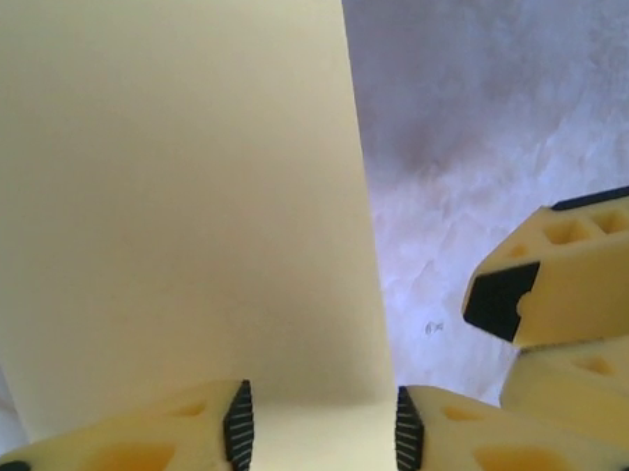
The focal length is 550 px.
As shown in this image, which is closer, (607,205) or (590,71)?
(607,205)

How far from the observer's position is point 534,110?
303mm

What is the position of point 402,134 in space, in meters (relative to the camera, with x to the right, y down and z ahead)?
(0.035, -0.041, 0.218)

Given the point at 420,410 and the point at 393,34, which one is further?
the point at 393,34

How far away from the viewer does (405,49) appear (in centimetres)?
21.5

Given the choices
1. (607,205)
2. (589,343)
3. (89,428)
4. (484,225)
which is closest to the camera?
(89,428)

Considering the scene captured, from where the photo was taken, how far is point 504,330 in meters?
0.138

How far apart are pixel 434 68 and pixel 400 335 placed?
0.113 metres

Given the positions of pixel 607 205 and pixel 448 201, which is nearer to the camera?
pixel 607 205

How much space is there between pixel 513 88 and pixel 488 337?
0.431 ft

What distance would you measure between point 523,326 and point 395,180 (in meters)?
0.094

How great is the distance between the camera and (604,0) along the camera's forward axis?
1.216 feet

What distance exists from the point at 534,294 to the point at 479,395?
0.551 feet

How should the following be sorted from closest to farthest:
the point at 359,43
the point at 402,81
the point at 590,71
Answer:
the point at 359,43 → the point at 402,81 → the point at 590,71

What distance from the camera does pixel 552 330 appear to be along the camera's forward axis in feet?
0.455

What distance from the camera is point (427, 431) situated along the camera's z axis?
0.241 feet

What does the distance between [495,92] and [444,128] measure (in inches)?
2.04

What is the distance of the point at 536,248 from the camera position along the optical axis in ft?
0.438

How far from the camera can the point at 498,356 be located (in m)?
0.296

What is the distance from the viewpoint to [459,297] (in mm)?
261

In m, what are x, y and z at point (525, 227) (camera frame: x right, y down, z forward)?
(0.055, -0.002, 0.143)

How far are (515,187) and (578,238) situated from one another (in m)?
0.162

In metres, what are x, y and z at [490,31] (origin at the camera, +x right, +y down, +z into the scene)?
(0.086, -0.100, 0.261)
